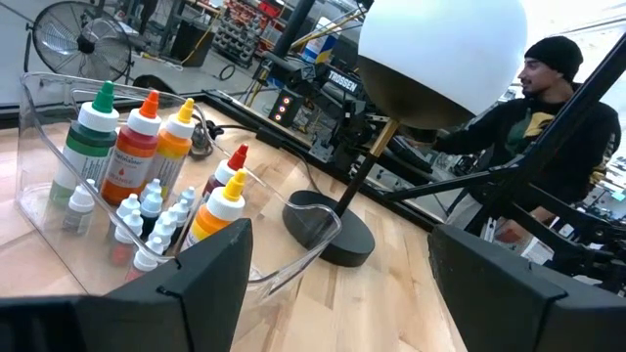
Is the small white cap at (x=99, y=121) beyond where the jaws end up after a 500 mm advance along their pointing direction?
No
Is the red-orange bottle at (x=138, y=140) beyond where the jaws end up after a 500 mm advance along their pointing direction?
No
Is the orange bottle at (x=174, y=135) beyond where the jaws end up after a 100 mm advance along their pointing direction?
Yes
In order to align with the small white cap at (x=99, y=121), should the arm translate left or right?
Left
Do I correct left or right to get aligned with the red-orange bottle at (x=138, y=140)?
Left
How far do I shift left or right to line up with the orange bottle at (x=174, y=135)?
6.6 in left
